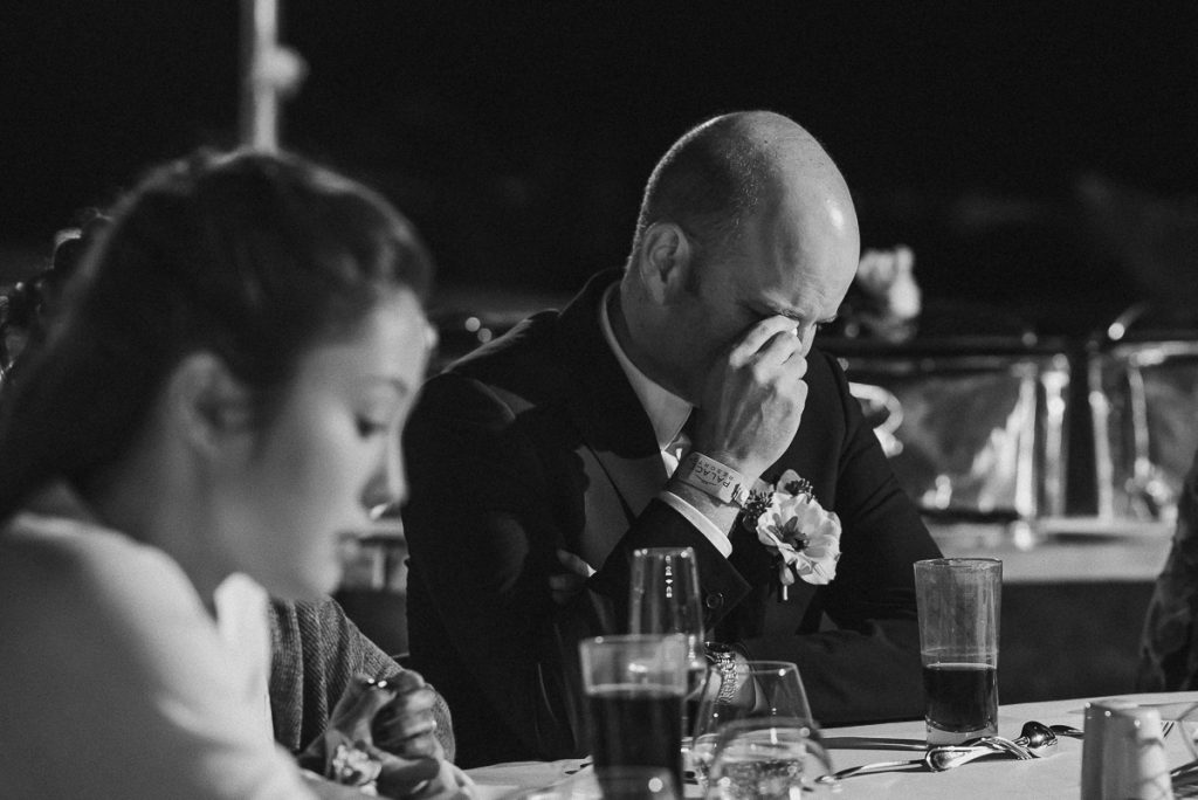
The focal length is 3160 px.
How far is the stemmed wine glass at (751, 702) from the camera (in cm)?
238.6
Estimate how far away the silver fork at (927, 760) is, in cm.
256.7
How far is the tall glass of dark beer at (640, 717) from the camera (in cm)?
228.8
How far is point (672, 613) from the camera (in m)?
2.477
